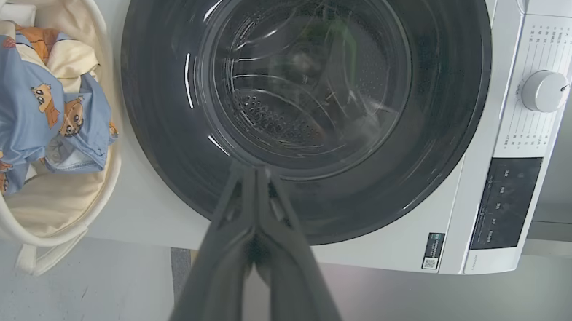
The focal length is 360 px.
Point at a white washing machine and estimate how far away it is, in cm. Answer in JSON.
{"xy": [410, 18], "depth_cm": 45.9}
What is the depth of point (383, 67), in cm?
48.6
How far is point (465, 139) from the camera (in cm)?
46.0
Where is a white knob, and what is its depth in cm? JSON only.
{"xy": [543, 92], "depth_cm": 45.4}
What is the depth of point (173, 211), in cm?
60.4
